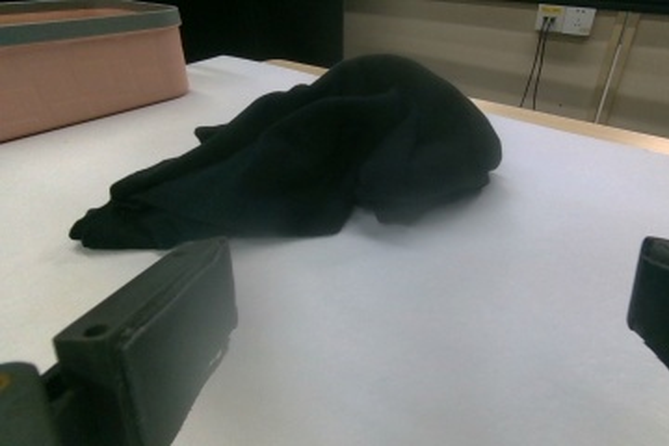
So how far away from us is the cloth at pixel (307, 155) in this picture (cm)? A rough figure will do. 25 cm or so.
